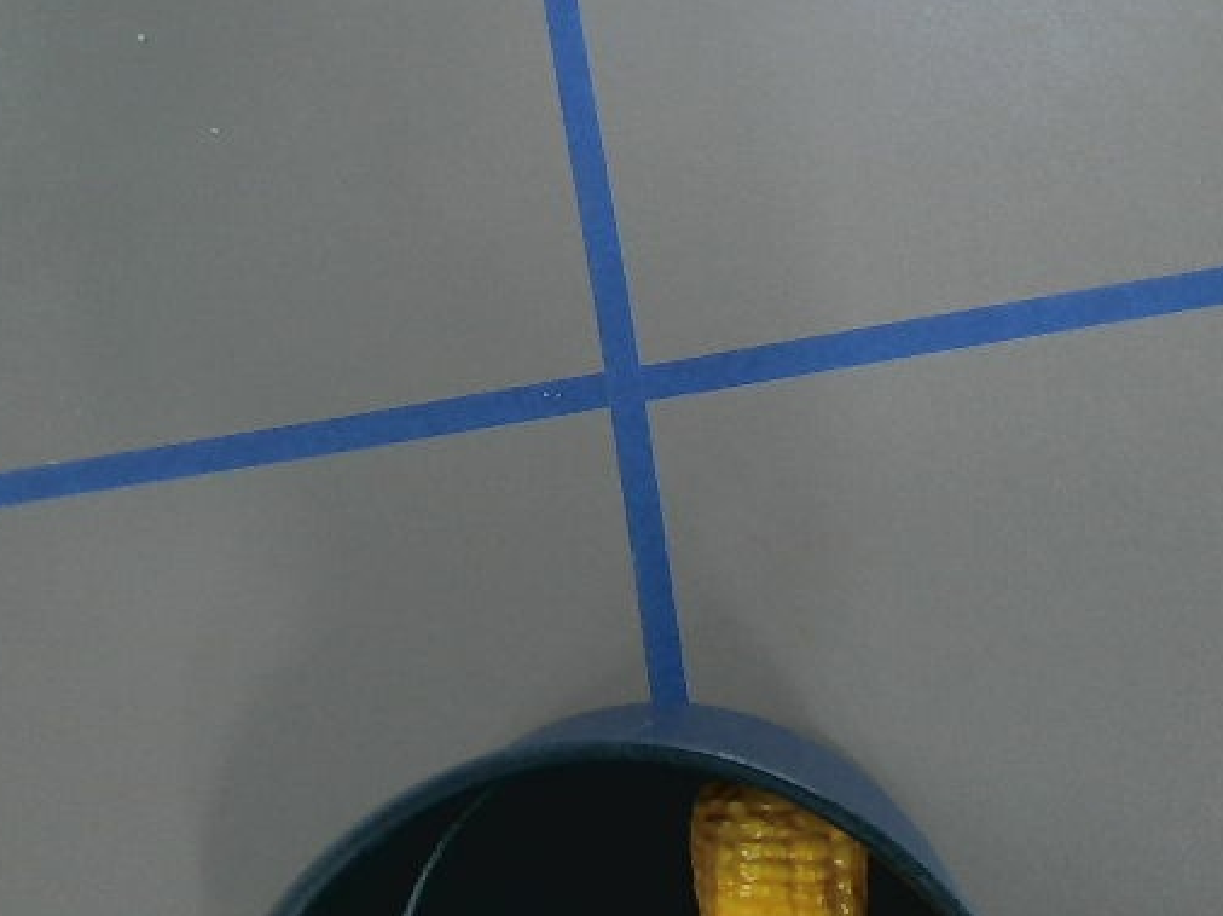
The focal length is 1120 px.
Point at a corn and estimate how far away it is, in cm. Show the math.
Pixel: (781, 878)
Endpoints: (694, 870), (866, 870)
Size in the image = 866 - 694 = 172 px
Real size: about 4.0 cm
Depth = focal length * real size / size in the image = 1120 * 4.0 / 172 = 26.0 cm
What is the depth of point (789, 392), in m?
0.305
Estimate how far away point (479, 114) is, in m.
0.325
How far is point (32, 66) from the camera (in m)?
0.345
